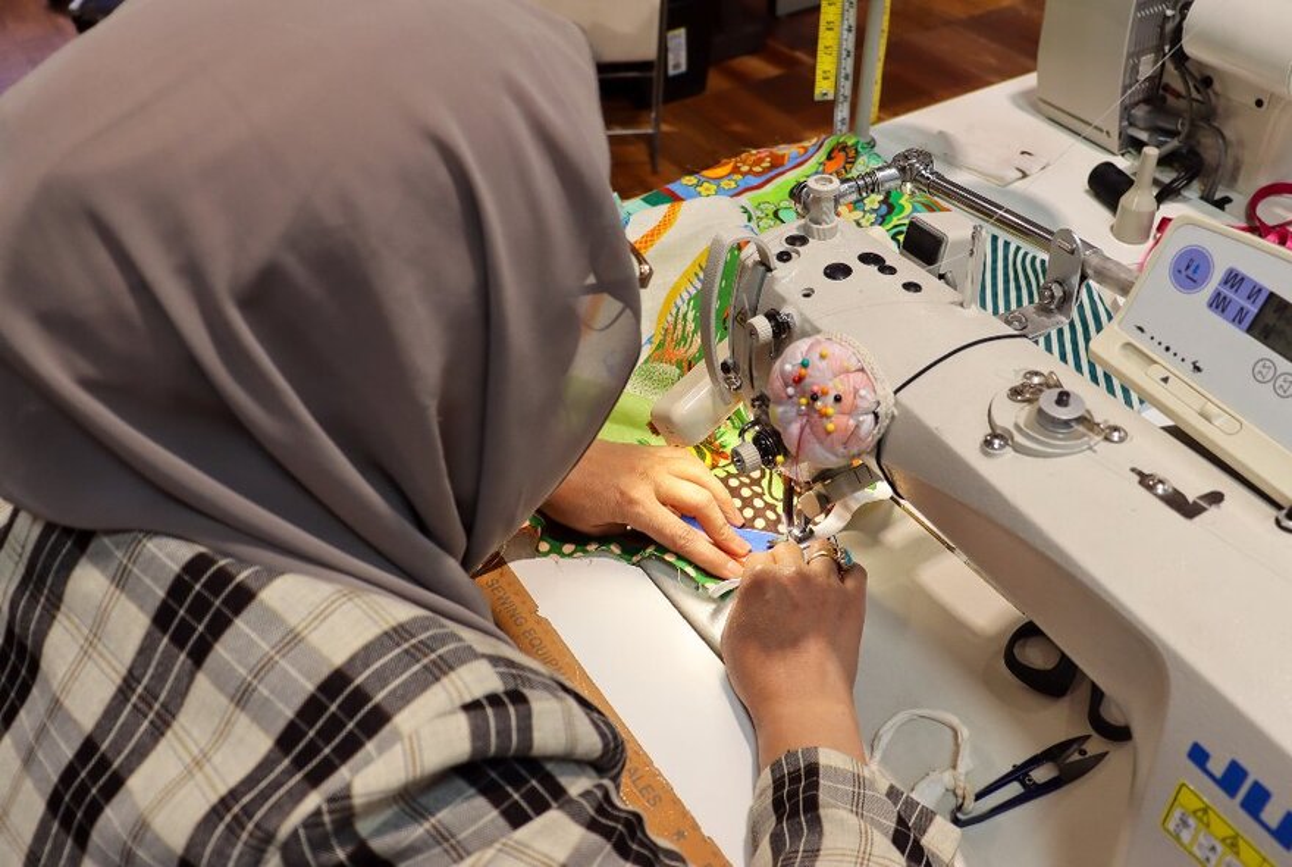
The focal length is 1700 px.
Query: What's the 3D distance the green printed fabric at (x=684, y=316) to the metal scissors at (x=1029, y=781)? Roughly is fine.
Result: 461 millimeters
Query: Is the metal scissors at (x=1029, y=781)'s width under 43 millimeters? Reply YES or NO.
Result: YES
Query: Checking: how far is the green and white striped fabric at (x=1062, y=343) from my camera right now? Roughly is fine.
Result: 1195 millimeters
